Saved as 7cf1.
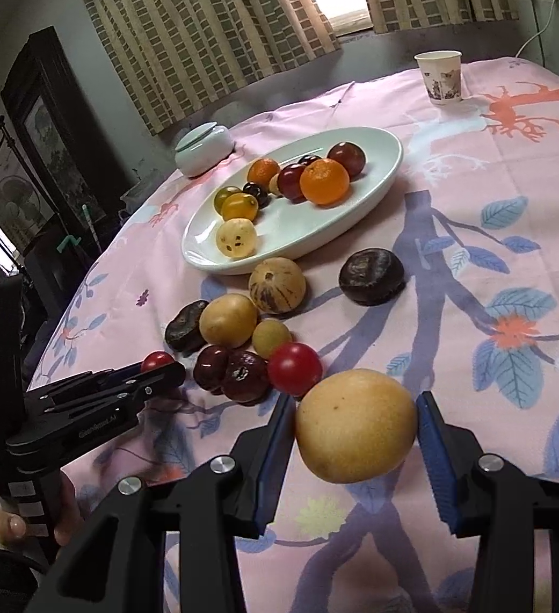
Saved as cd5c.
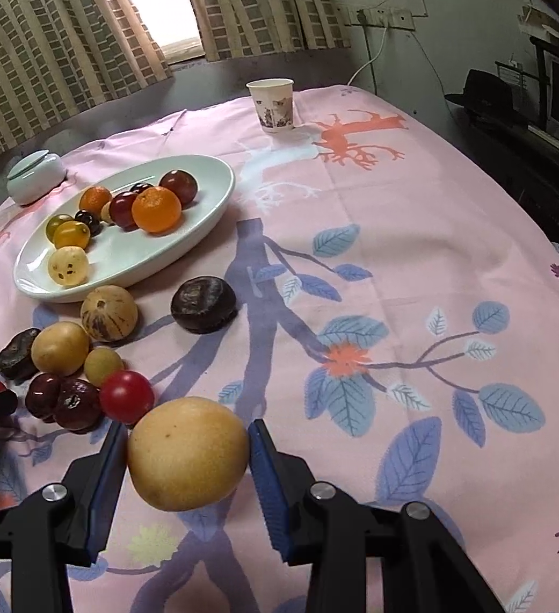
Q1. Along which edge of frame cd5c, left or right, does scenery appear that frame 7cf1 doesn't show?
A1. right

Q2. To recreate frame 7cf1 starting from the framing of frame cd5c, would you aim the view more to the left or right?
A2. left

